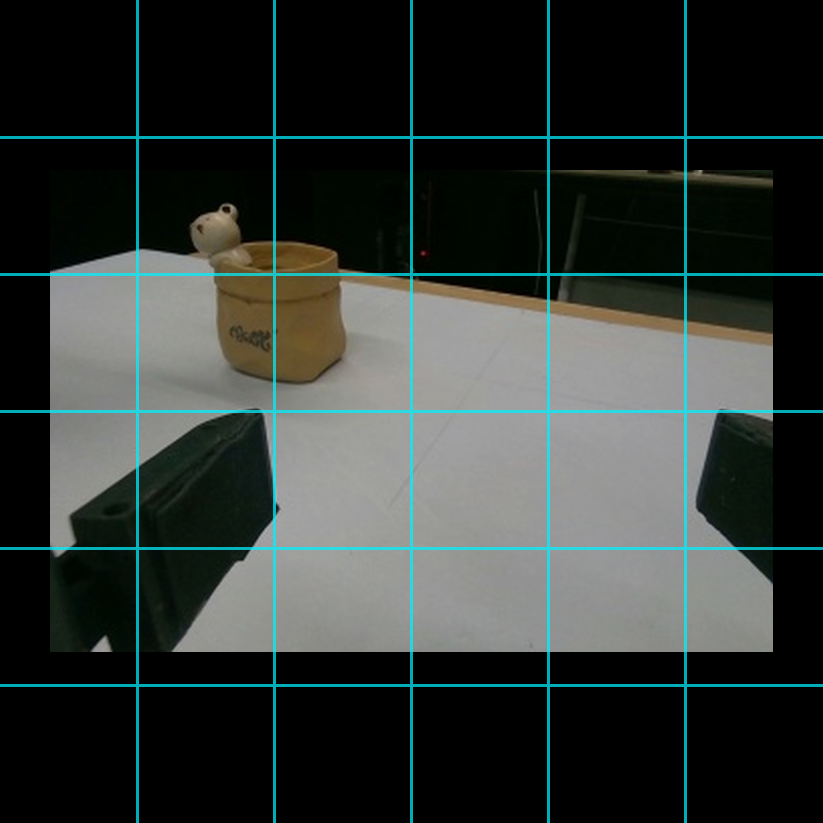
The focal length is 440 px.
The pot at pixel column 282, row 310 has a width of 3.1 in.
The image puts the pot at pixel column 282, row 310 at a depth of 10.5 in.
